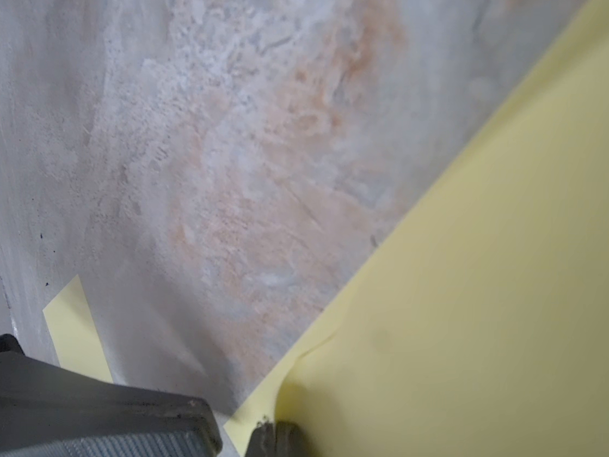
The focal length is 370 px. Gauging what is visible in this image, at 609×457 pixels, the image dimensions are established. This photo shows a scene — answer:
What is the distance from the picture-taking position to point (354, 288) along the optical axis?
7.4cm

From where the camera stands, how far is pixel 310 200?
7.6cm

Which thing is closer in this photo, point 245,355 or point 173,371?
point 245,355

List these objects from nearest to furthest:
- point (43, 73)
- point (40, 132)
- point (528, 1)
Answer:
point (528, 1)
point (43, 73)
point (40, 132)

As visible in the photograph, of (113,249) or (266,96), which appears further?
(113,249)

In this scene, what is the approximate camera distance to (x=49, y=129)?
18.4 centimetres

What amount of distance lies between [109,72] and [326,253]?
0.343 feet

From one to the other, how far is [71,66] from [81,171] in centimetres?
4.4

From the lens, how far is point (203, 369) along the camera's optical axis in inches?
4.89

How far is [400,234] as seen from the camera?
64mm

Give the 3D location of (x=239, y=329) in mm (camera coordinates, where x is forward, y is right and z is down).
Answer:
(104, -19, 27)

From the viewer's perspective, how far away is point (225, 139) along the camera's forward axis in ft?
0.297

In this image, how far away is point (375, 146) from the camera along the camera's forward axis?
2.53 inches

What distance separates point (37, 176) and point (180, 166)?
0.180 meters

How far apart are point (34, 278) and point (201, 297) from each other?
283 millimetres

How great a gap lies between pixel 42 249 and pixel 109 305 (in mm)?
131

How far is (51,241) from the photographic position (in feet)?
0.769

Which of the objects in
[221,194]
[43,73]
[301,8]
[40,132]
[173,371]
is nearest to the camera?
[301,8]

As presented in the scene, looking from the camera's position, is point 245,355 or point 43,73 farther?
point 43,73

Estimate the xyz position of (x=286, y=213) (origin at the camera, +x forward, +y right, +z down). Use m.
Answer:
(0.082, -0.004, -0.003)

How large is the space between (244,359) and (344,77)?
0.253ft

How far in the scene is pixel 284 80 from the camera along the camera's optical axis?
0.243ft

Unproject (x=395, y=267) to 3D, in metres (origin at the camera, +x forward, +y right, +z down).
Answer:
(0.066, 0.015, 0.007)
